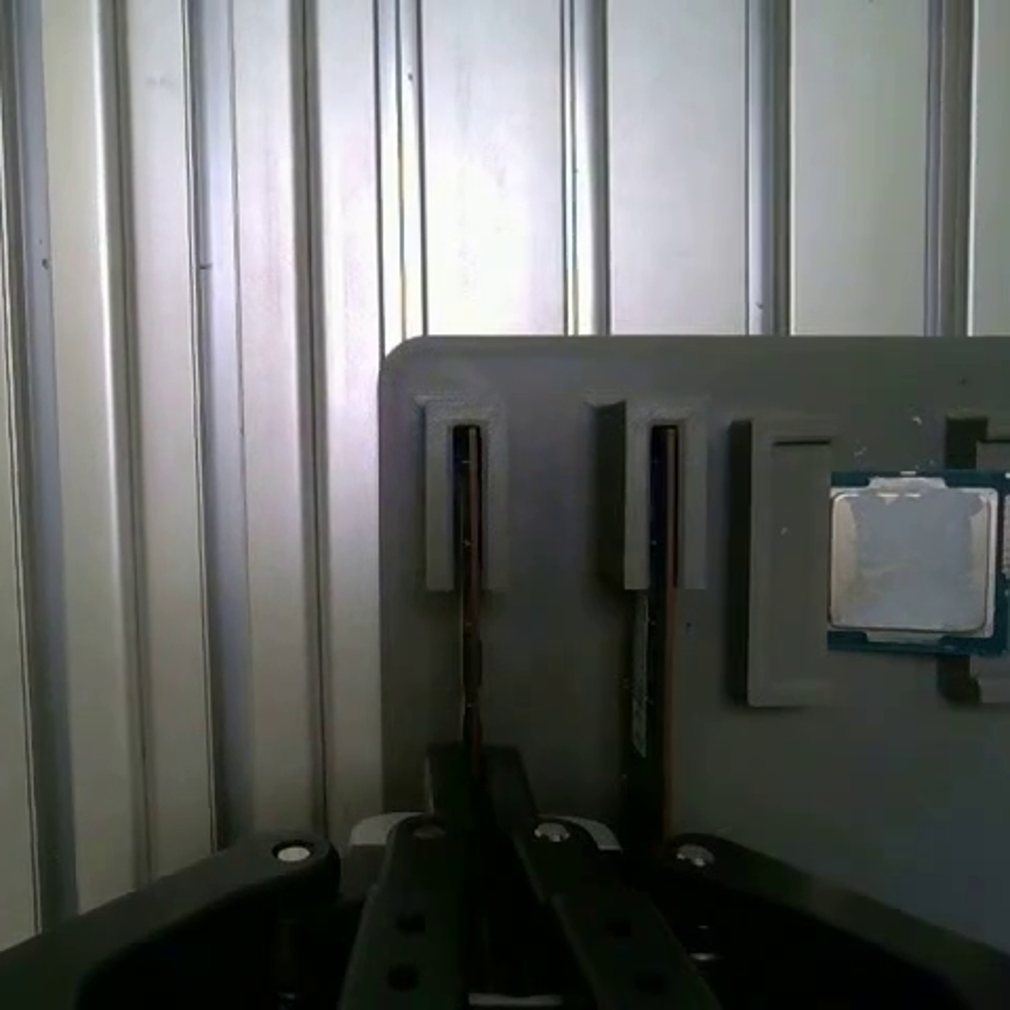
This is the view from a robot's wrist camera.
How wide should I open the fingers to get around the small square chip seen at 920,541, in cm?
3.3cm

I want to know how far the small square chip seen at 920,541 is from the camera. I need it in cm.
16.3cm

